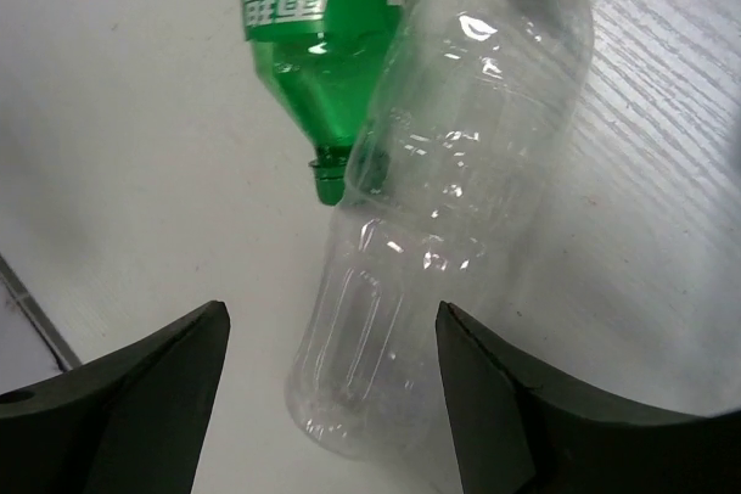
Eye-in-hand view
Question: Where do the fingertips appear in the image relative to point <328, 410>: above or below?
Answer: Above.

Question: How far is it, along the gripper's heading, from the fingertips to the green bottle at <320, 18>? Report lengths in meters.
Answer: Approx. 0.077 meters.

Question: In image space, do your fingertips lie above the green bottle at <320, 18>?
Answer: No.

